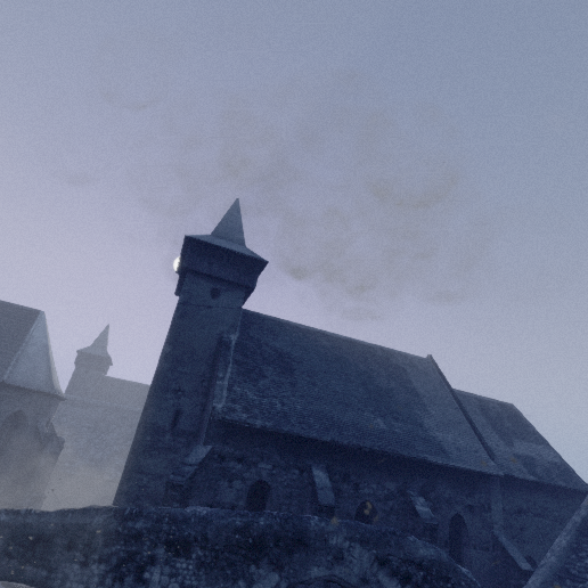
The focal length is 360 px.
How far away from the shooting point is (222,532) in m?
8.86

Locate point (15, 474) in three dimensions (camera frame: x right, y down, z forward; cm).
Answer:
(-1417, 923, 1847)

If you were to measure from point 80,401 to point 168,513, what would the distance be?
3386 cm

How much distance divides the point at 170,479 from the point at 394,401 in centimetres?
1111

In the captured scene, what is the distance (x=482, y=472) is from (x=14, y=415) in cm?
2313

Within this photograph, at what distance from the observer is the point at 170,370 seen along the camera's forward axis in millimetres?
15899

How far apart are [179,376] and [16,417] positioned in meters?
10.6

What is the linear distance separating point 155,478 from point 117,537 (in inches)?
251

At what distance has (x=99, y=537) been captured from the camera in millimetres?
8157

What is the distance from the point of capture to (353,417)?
16157mm

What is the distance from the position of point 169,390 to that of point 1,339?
1205 cm

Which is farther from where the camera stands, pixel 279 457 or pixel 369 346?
pixel 369 346

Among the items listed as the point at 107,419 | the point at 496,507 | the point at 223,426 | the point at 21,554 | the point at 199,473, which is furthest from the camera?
the point at 107,419

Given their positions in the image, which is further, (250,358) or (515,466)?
(515,466)

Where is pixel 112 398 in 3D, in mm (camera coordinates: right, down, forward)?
(-23698, 13702, 47331)

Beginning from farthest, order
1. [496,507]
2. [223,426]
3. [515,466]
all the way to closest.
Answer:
[515,466]
[496,507]
[223,426]

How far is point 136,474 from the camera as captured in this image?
14.0 meters

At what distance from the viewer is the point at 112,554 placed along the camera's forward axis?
8.12m

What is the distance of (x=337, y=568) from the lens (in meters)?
9.26

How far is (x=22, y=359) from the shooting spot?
19875 millimetres

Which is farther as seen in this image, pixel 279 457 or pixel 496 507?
pixel 496 507

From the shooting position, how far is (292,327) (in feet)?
66.8

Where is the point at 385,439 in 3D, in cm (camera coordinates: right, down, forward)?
(390, 623, 1577)
